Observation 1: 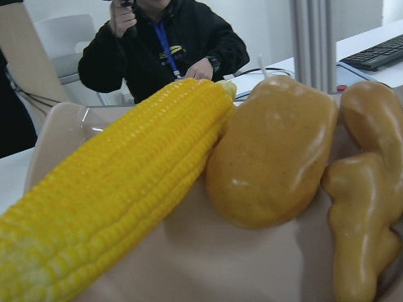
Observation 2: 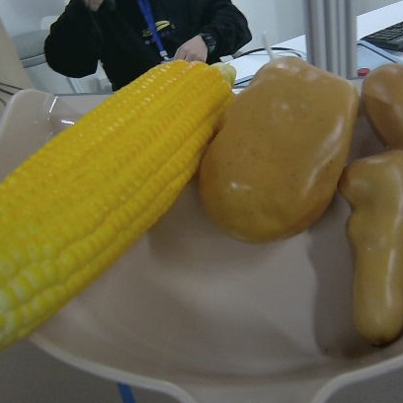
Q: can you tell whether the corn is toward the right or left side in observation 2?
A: left
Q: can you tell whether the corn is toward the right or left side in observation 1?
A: left
